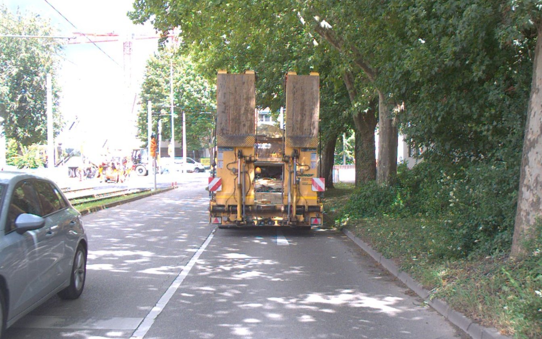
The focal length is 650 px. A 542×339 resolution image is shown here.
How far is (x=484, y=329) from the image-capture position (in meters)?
5.68

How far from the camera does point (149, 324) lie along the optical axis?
6297 mm

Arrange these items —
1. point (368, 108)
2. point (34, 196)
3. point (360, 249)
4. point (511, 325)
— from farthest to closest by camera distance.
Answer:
point (368, 108), point (360, 249), point (34, 196), point (511, 325)

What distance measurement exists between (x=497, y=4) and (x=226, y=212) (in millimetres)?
8301

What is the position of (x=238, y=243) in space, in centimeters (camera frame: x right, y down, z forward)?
(-66, 144, 1339)

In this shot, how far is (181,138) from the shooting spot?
255 ft

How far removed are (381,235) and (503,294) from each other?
6.69 meters

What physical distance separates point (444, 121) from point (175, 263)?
463cm

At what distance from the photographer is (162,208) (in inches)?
904

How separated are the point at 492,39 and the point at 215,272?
4.84 m

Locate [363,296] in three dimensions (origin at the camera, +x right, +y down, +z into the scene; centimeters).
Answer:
(111, 145, 781)

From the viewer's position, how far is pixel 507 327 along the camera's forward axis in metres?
5.41

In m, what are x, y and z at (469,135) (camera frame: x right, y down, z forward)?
(3.17, -0.51, 10.33)

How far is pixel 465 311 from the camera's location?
20.8ft

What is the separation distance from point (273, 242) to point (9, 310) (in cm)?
845

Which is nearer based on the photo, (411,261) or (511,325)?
(511,325)

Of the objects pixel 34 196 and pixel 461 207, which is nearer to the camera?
pixel 34 196

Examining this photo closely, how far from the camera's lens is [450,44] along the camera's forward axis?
770 centimetres

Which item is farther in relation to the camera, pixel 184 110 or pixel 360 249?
pixel 184 110

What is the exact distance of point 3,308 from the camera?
514 centimetres

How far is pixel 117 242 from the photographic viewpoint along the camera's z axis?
12880mm

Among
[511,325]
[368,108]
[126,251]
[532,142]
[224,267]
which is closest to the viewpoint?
[511,325]

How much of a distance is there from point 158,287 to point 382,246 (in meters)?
4.51
